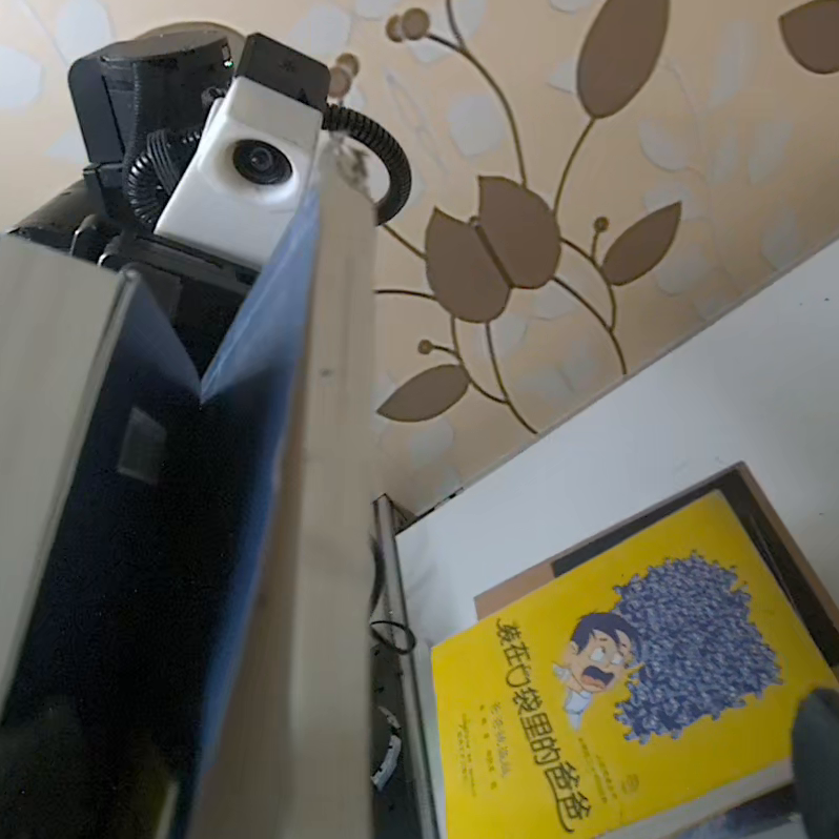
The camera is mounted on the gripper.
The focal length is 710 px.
Give the true size of the yellow book at (625, 693) along its longest axis. In centimeters, please. Roughly is fine. Just the number. Answer: 21
Depth reading at the yellow book at (625, 693), in centimeters? Roughly is fine. Just the number. Answer: 39
Judging by the image, how wide do you think the yellow book at (625, 693) is, in centimeters? Roughly is fine. Just the number. Answer: 15
